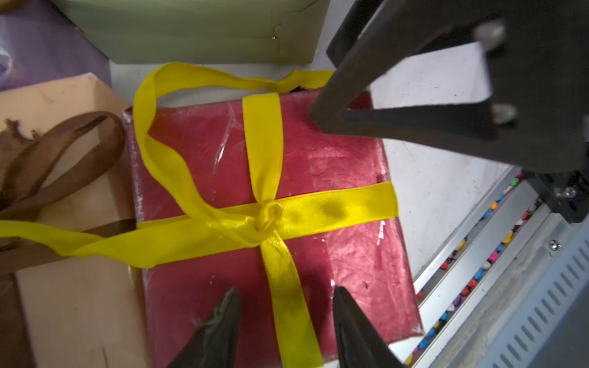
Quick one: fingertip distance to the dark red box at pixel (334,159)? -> 2.7 inches.
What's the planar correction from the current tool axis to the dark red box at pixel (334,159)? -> 0.9 inches to the right / 1.9 inches up.
